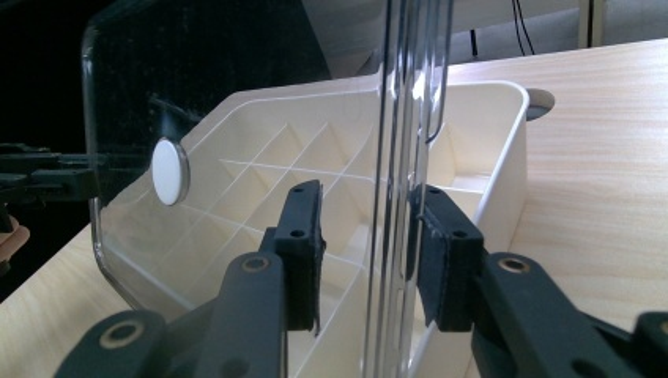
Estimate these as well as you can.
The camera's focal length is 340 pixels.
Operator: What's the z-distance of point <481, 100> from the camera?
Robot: It's 0.220 m away.
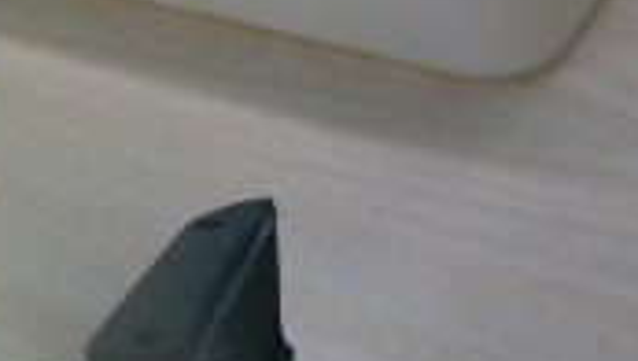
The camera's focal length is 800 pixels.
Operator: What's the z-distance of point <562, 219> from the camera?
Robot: It's 0.182 m away.
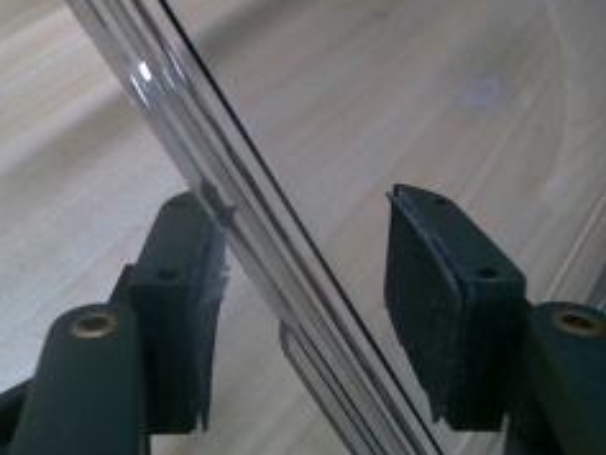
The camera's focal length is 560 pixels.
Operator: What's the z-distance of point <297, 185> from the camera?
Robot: It's 0.167 m away.
